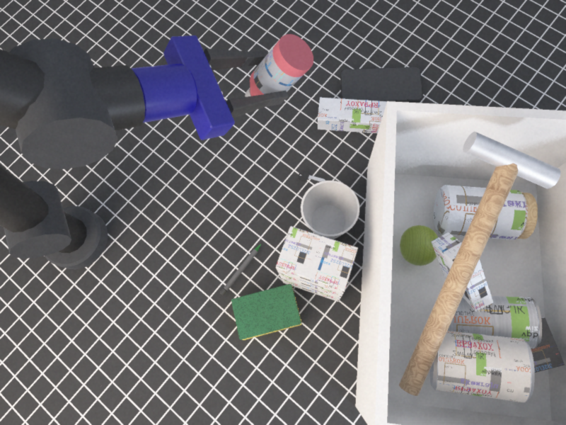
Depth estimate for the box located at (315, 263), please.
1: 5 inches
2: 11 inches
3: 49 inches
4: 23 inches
4
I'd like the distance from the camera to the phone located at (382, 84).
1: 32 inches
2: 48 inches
1
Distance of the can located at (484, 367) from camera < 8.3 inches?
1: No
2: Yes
1
